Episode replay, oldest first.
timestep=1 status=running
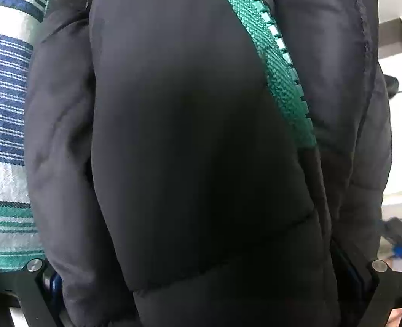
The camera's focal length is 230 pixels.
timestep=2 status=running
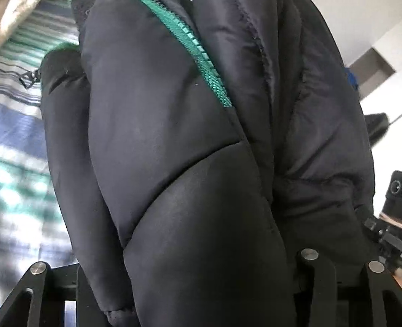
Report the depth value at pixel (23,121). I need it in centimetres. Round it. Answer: approx. 20cm
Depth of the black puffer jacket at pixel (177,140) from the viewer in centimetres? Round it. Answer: approx. 7cm
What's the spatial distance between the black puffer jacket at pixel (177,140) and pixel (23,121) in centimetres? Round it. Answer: approx. 24cm
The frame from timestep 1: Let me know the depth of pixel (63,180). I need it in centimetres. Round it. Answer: approx. 7cm
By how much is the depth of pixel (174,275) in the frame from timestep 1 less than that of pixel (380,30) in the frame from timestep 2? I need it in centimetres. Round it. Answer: 165cm
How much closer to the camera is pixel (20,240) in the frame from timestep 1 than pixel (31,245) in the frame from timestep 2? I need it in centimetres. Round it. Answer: 6cm
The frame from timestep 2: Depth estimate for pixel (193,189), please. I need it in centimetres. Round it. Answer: approx. 6cm
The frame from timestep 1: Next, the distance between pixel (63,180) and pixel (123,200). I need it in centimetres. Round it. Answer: approx. 3cm
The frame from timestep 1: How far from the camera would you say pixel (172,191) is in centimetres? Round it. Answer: approx. 6cm
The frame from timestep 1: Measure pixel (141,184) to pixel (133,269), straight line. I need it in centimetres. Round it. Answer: approx. 2cm
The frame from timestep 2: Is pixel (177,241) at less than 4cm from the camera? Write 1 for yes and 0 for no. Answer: 0
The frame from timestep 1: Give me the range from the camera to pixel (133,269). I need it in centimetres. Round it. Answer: approx. 6cm
